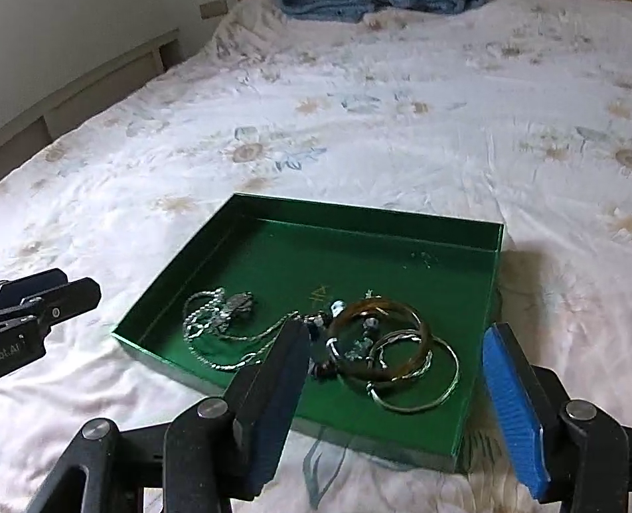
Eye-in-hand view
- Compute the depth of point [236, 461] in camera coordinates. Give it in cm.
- 7.2 cm.
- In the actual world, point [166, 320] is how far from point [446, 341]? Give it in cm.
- 25.8 cm.
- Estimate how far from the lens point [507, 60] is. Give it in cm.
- 80.2 cm.
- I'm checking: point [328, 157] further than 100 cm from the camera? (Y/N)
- N.
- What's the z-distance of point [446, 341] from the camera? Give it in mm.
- 298 mm.
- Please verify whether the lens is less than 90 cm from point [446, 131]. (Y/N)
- Y.
